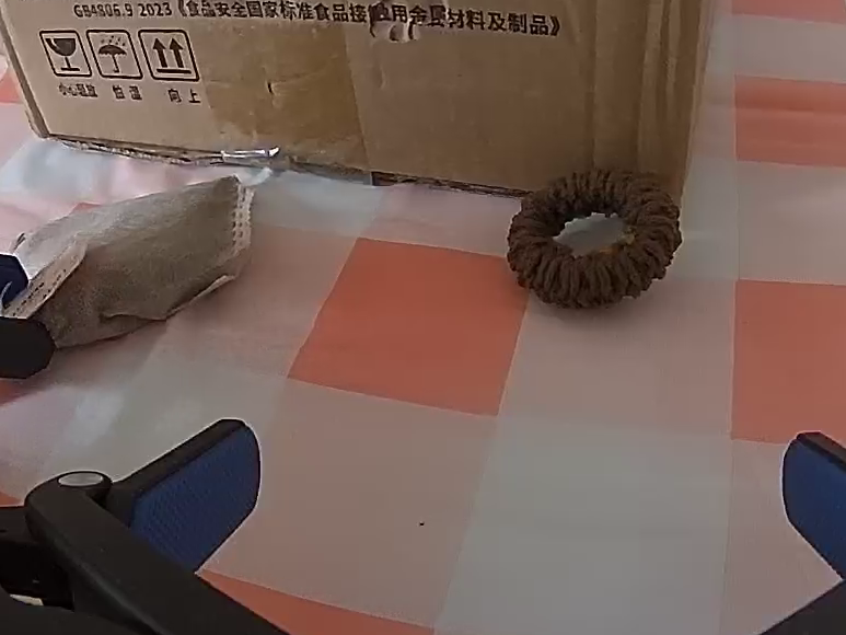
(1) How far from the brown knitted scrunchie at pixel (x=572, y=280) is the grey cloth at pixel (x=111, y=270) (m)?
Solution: 0.130
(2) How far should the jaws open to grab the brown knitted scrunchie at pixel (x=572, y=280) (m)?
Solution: 0.048
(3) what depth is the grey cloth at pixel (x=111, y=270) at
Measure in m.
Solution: 0.212
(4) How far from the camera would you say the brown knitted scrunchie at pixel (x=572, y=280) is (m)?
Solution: 0.213
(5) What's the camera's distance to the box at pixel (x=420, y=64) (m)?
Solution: 0.226
